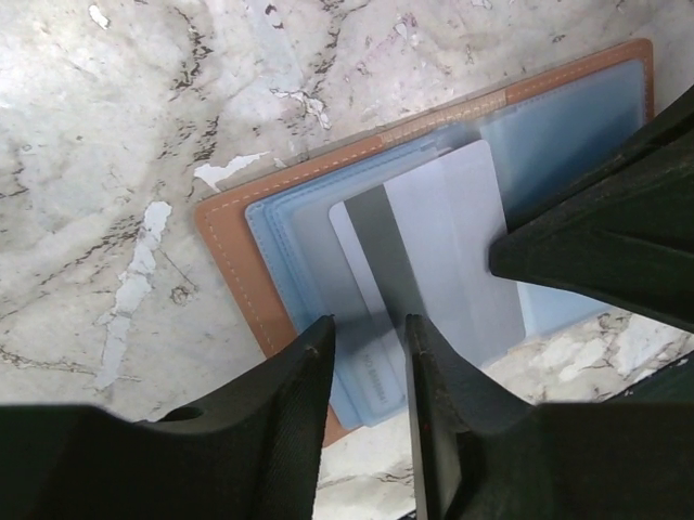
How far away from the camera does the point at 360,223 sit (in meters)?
0.147

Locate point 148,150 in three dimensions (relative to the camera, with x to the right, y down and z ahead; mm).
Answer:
(-52, -29, 130)

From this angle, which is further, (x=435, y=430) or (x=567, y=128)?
(x=567, y=128)

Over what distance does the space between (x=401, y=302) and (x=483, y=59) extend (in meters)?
0.083

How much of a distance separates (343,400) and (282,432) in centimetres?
10.0

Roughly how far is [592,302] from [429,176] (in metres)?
0.102

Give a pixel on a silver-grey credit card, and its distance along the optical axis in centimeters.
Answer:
[438,244], 15.6 centimeters

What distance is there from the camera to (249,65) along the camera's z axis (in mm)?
128

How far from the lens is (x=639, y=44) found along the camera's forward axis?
0.153m

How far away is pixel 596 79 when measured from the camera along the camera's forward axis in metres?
0.152

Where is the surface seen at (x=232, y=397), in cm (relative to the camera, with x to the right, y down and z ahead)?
(-2.0, 2.4, 8.4)

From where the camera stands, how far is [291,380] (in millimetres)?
91

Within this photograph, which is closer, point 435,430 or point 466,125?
point 435,430

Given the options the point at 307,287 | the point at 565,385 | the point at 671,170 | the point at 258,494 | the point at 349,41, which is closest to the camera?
the point at 258,494

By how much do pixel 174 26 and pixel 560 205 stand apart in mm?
117

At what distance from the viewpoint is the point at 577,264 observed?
0.143 m

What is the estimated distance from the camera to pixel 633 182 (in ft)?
0.389

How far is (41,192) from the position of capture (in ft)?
0.419
